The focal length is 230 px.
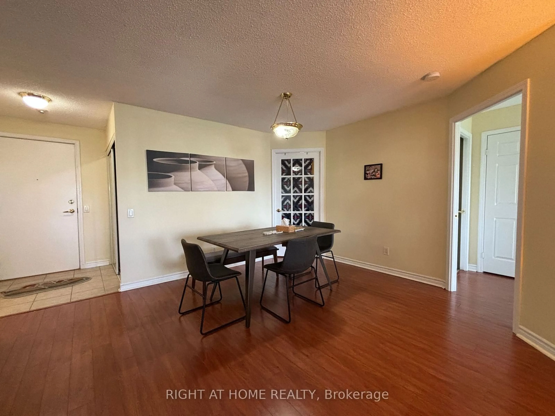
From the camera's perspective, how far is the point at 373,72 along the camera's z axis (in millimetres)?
2291

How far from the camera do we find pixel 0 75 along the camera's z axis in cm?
223

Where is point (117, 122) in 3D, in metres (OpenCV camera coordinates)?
(-2.04, -1.09, 2.97)

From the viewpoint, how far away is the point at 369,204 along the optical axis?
3832 millimetres

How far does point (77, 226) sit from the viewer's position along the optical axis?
3.94 meters

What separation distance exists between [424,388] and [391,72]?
2.61 meters

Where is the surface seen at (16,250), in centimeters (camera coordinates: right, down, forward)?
(-392, 63, 351)

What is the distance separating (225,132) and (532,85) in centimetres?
359

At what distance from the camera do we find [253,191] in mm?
4324

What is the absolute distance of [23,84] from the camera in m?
2.41

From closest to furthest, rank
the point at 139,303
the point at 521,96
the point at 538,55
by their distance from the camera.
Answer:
the point at 538,55 → the point at 521,96 → the point at 139,303

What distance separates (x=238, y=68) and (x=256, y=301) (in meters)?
2.47

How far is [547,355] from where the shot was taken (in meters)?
1.73

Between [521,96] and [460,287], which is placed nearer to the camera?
[521,96]

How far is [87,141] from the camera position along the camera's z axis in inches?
157

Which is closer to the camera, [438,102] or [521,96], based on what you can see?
[521,96]

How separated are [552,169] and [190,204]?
3879mm

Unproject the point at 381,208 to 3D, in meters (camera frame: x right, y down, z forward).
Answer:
(1.64, 0.00, 3.67)

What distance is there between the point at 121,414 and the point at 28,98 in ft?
10.8

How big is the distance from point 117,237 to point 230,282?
1716 mm

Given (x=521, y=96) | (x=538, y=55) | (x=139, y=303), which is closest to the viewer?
(x=538, y=55)

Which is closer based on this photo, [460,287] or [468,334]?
[468,334]

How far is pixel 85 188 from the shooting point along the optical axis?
3.99m
